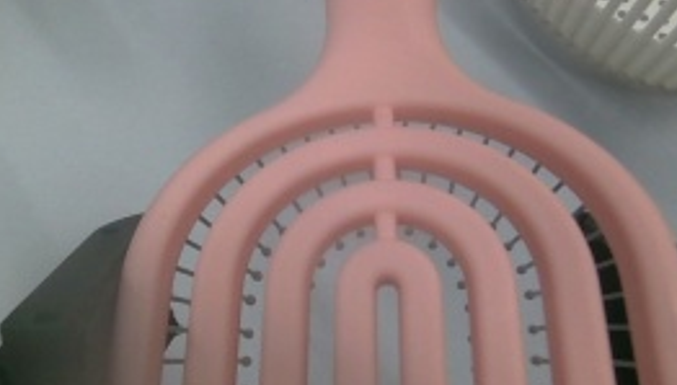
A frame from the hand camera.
How far is the point at [112, 125] from me, looking through this camera? Give it in cm. Return JSON. -> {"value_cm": 23.9}
From this vantage point, how far off is the point at [86, 99]? Give it in cm. Return JSON. -> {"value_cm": 24.4}
Give me the range from the camera to the point at [71, 337]. Give it in cm. Return JSON. -> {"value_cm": 6.3}
Say which is more distant from the camera: the point at [231, 223] or the point at [549, 3]. Return JSON. -> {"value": "point at [549, 3]"}
How far does the point at [554, 329] lie from the point of view of this shot? Give it in cm. Return JSON. -> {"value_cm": 7.0}
distance camera the point at [600, 94]
Give it in cm. Return JSON. -> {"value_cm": 23.6}
What is the distance between the point at [600, 94] and the point at [549, 3], measured point to point? Give it in cm. Return JSON. -> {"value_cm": 4.3}
